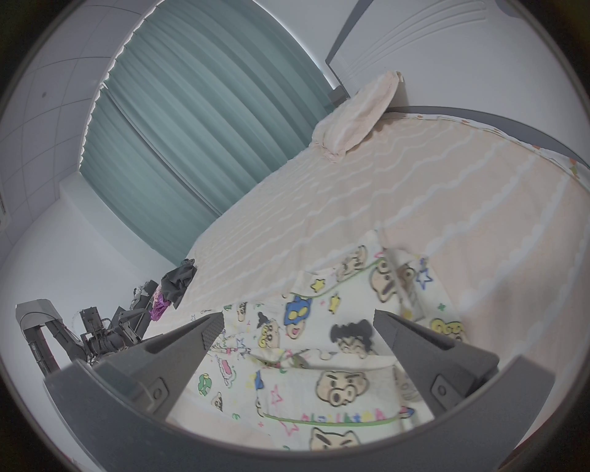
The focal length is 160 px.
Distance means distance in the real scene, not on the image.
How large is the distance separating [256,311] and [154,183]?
2.16 m

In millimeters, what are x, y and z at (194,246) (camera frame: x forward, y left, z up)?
(1387, 975, -102)

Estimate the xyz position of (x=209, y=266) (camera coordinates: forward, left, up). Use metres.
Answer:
(0.656, 0.382, -0.137)

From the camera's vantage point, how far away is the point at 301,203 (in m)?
0.47

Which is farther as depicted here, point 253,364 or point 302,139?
point 302,139

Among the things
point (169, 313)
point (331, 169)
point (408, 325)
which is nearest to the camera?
point (408, 325)

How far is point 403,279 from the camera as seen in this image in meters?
0.16

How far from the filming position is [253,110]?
1.15m

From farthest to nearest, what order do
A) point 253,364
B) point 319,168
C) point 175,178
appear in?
point 175,178, point 319,168, point 253,364

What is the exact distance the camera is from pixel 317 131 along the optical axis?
840mm

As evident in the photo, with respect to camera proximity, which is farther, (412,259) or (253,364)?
(253,364)

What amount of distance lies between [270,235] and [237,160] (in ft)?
4.31

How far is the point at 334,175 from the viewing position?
457 millimetres

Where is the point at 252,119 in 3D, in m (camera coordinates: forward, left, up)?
(1.201, 0.376, 1.053)

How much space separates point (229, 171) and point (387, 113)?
4.711 ft

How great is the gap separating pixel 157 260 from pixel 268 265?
2844 mm

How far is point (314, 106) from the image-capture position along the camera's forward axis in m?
1.19

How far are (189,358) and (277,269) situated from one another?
279 mm

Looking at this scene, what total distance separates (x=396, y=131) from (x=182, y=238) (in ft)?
8.18

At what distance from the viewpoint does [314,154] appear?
2.556 ft

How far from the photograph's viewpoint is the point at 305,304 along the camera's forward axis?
7.93 inches

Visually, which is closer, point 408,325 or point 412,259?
point 408,325

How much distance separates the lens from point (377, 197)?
27.7 centimetres
